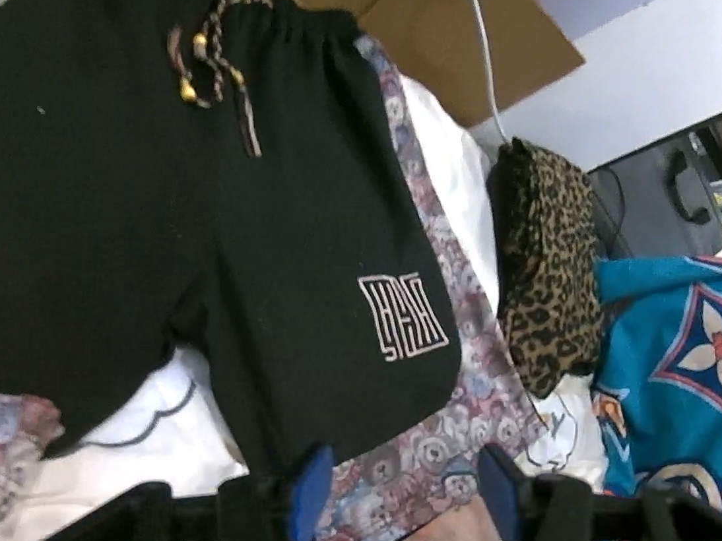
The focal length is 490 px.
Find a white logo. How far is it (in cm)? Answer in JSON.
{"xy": [402, 317], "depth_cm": 44.5}
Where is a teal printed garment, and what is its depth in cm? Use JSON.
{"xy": [686, 377], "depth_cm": 63.4}
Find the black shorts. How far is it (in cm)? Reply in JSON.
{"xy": [160, 244], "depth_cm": 28.7}
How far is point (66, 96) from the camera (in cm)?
25.5
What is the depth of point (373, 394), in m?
0.389
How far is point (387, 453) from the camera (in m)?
0.375
